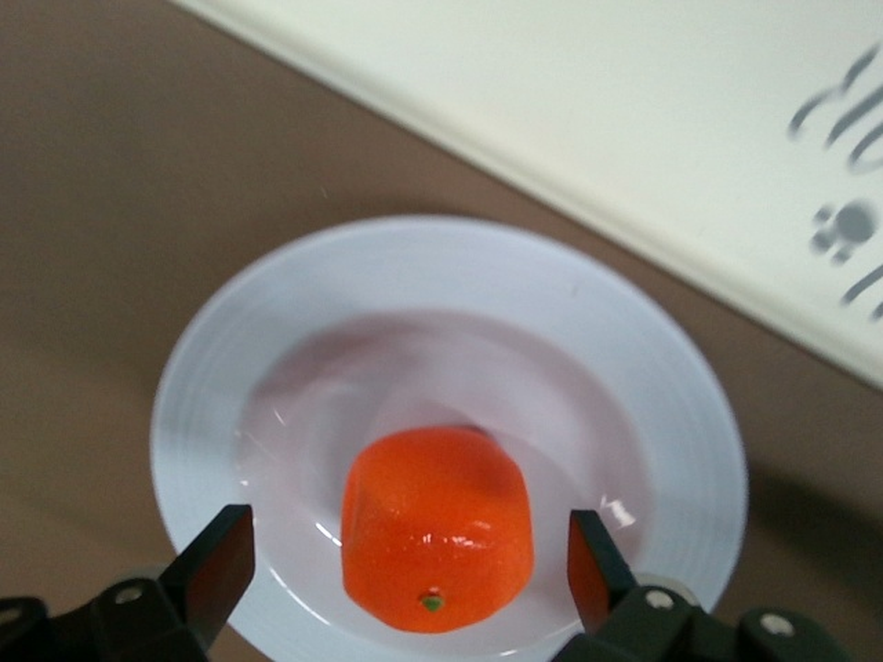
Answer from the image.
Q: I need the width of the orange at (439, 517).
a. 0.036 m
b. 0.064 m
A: b
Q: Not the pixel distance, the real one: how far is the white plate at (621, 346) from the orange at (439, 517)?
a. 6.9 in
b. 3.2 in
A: b
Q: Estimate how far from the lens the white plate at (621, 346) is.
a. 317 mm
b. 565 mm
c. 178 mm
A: c
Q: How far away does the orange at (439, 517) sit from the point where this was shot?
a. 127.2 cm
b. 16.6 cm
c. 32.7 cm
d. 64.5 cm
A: b
